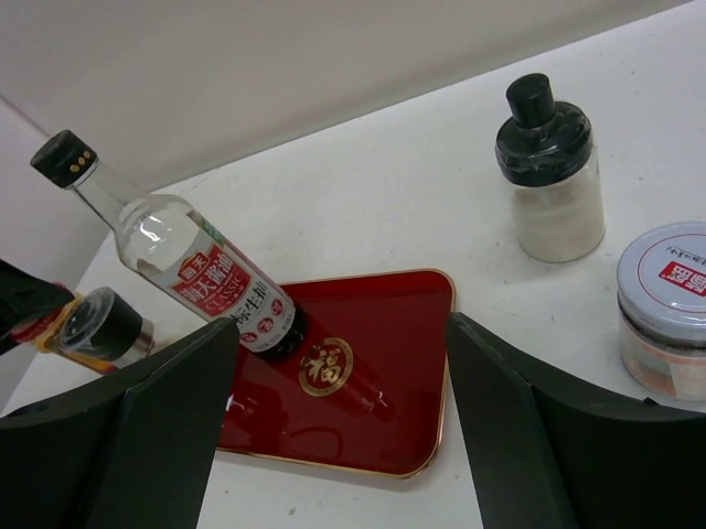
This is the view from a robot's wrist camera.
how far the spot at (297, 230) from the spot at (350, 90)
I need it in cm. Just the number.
24.1

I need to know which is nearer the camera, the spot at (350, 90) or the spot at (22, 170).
spot at (350, 90)

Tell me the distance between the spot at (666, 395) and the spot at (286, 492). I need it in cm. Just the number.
27.0

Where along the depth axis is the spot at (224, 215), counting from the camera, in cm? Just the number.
62.4

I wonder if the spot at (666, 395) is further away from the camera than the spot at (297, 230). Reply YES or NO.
NO.

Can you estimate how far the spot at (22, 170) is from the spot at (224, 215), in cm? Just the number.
42.0

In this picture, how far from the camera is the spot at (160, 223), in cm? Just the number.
30.6

